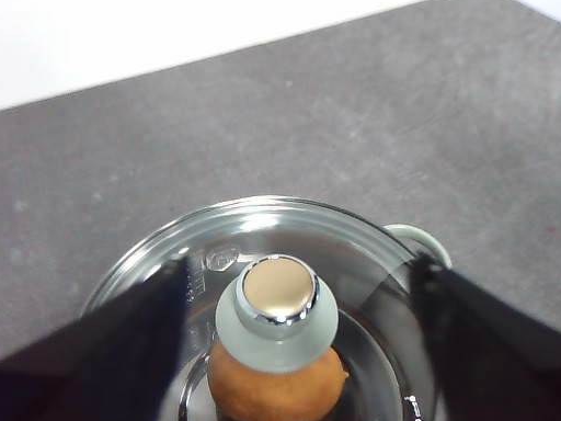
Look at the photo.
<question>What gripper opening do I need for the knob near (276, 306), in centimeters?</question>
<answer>Looks like 6.3 centimeters.</answer>
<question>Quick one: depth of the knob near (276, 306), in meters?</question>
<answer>Somewhere near 0.267 meters.</answer>
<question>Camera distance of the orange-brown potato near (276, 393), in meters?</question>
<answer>It's roughly 0.300 meters from the lens.</answer>
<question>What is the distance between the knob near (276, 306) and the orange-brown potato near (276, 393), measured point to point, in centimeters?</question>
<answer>Roughly 7.0 centimeters in a straight line.</answer>
